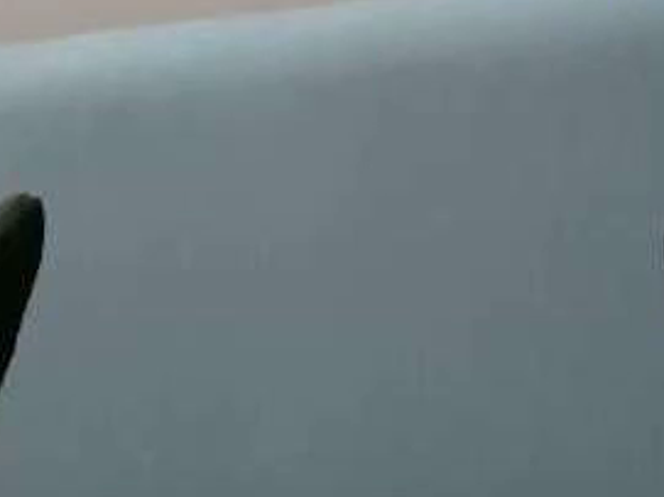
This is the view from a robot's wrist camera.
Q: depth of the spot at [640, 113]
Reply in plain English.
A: The camera is 65.0cm from the spot at [640, 113].
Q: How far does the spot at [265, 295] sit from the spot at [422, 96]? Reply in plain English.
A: My estimate is 20.2cm.
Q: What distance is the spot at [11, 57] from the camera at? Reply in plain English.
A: The depth is 75.7cm.
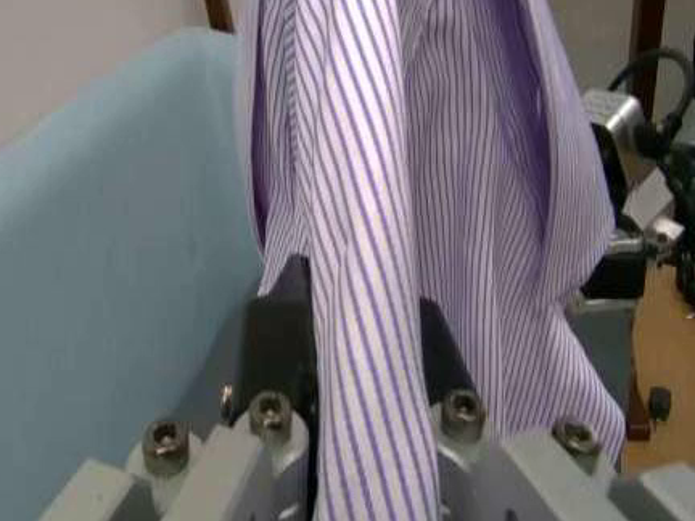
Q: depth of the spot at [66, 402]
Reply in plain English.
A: The camera is 63.7cm from the spot at [66, 402].
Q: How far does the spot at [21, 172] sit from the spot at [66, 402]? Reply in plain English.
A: My estimate is 23.1cm.
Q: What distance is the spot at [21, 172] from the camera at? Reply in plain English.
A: The depth is 62.2cm.
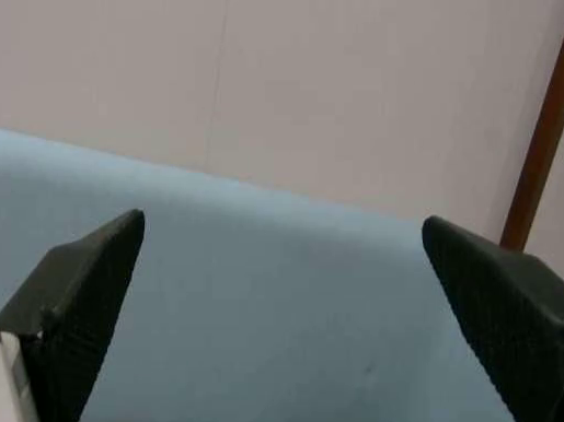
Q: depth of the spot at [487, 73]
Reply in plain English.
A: The camera is 83.9cm from the spot at [487, 73].
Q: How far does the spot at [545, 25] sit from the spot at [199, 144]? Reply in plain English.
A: My estimate is 80.4cm.
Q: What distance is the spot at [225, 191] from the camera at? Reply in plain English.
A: The depth is 69.1cm.
